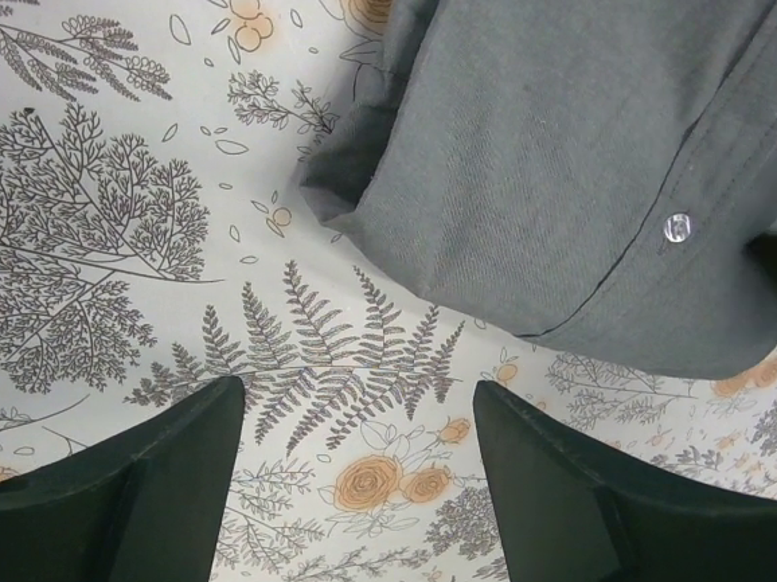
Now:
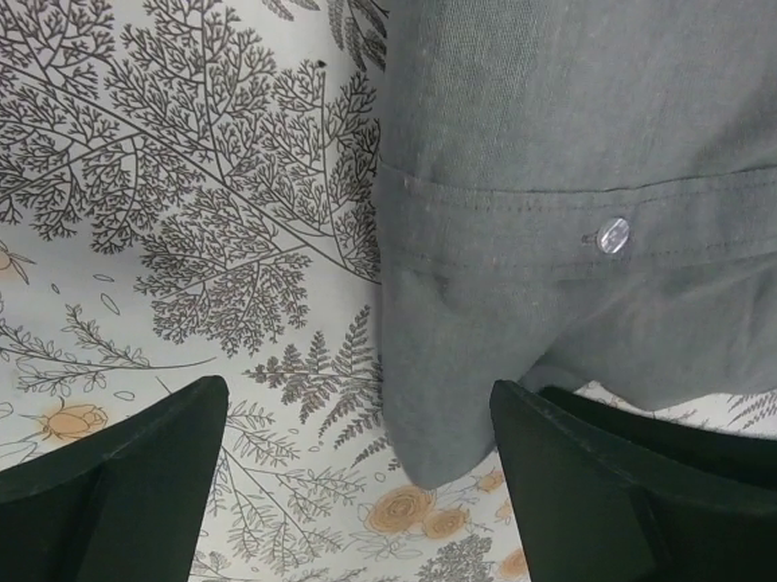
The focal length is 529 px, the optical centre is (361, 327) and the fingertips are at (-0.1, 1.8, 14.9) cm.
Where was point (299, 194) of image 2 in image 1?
[79, 229]
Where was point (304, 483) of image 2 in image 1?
[246, 483]
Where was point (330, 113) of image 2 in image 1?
[64, 149]
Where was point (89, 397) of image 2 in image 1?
out of view
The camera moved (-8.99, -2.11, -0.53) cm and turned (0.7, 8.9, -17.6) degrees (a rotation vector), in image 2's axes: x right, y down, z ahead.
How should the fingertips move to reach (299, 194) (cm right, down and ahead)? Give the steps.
Same point in image 1: (79, 229)
Lens distortion: small
Without the rotation = (79, 229) rotated by (-0.7, -8.9, 17.6) degrees = (14, 125)
Shift in x = 14 - 299 = -285 px
Pixels from centre = 14 - 361 = -347 px
Depth = (focal length * move right - pixels from centre * move ahead) / shift = (529 * (-8.99) - (-347) * (-0.53)) / (-285) = (-4755.71 - 183.91) / (-285) = -4939.62 / (-285) = 17.3 cm
Right of the camera = (x - centre x) * depth / focal length = (299 - 361) * 17.3 / 529 = -2.0 cm
Down from the camera = (y - centre y) * depth / focal length = (194 - 327) * 17.3 / 529 = -4.3 cm
From the fingertips = (right, down, depth) - fingertips = (-2.0, -4.3, 17.3) - (-0.1, 1.8, 14.9) = (-1.9, -6.1, 2.4) cm
Is that point where the fingertips would close? no
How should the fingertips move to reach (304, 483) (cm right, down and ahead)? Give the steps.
Same point in image 1: (246, 483)
Lens distortion: small
Without the rotation = (246, 483) rotated by (-0.7, -8.9, 17.6) degrees = (111, 441)
Shift in x = 111 - 304 = -193 px
Pixels from centre = 111 - 361 = -250 px
Depth = (focal length * move right - pixels from centre * move ahead) / shift = (529 * (-8.99) - (-250) * (-0.53)) / (-193) = (-4755.71 - 132.5) / (-193) = -4888.21 / (-193) = 25.3 cm
Right of the camera = (x - centre x) * depth / focal length = (304 - 361) * 25.3 / 529 = -2.7 cm
Down from the camera = (y - centre y) * depth / focal length = (483 - 327) * 25.3 / 529 = 7.5 cm
From the fingertips = (right, down, depth) - fingertips = (-2.7, 7.5, 25.3) - (-0.1, 1.8, 14.9) = (-2.6, 5.7, 10.4) cm
Is that point where the fingertips would close? no
